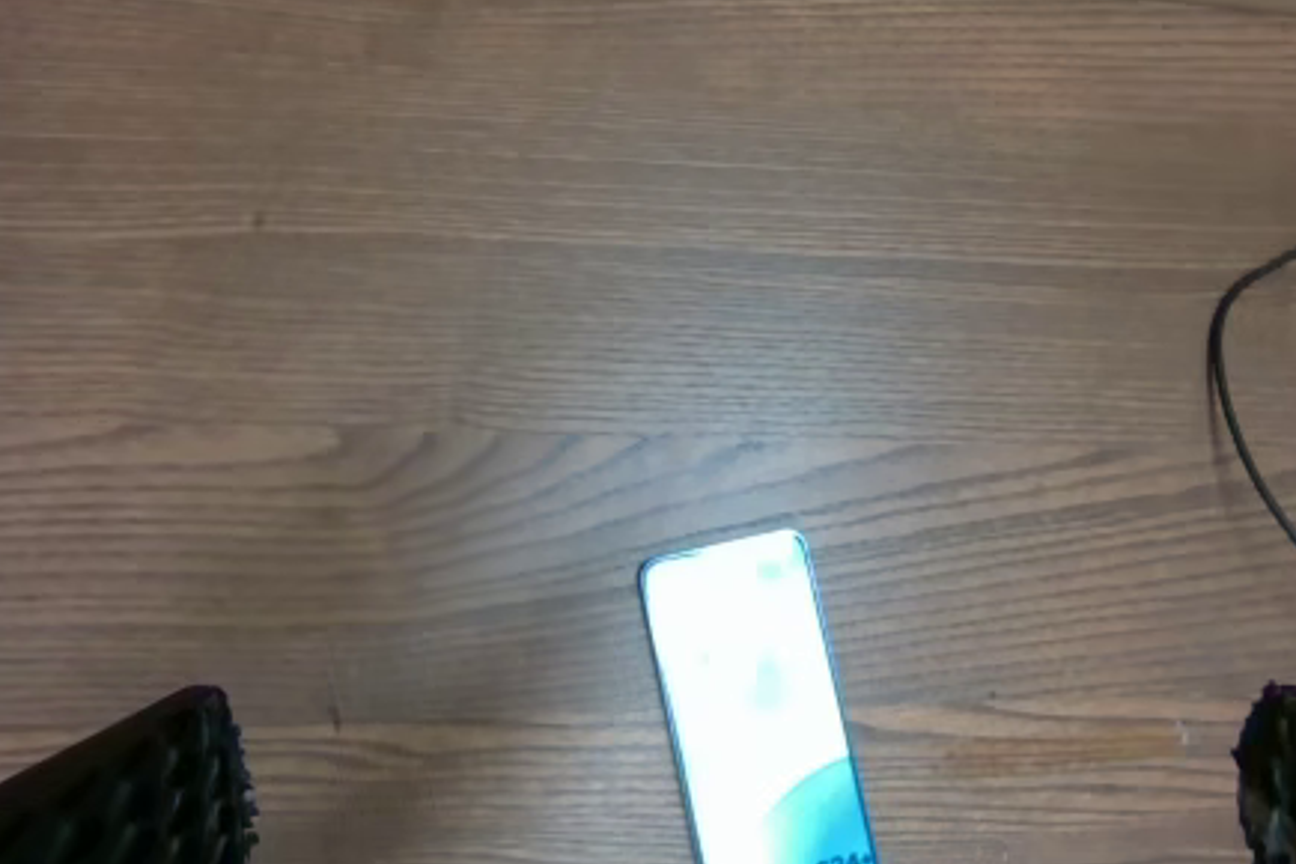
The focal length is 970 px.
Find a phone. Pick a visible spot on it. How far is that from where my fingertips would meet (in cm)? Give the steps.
Where the fingertips would meet: pixel (701, 744), depth ≈ 9.5 cm
Phone: pixel (731, 603), depth ≈ 42.5 cm
Ahead = object depth - fingertip depth = 42.5 - 9.5 = 33.0 cm
Right of the fingertips ≈ 1.0 cm
Down from the fingertips ≈ 5.5 cm
Straight-line distance = √(ahead² + right² + down²) = √(33.0² + 1.0² + 5.5²) = 33.5 cm
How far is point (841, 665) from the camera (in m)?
0.438
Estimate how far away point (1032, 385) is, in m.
0.482
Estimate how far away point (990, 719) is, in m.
0.446
